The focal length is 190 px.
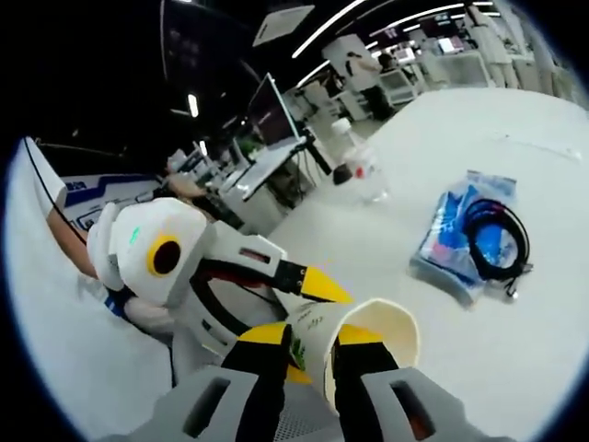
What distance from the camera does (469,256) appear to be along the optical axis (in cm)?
14.8

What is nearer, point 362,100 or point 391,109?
point 391,109

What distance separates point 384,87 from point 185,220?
3.065 metres

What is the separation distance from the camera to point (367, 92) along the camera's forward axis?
99.28 inches

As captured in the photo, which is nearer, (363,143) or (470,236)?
(470,236)

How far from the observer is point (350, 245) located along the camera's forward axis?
13.61 inches

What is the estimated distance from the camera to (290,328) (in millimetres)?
102

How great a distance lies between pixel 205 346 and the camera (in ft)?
0.370

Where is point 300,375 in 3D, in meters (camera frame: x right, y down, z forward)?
(-0.003, 0.103, 0.111)

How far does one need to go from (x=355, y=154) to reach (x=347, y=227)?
146 millimetres

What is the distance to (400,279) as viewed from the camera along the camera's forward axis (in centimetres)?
23.8

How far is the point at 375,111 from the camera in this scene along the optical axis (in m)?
2.750

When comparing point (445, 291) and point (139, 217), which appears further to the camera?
point (445, 291)

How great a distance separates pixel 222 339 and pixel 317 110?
17.520 feet

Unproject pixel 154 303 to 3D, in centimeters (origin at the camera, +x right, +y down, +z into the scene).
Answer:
(-10.3, 4.9, 9.6)

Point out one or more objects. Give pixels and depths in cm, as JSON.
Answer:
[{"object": "white table", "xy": [368, 249], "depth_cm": 31.3}]

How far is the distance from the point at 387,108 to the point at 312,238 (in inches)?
127.06

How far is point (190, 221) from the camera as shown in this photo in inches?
4.28
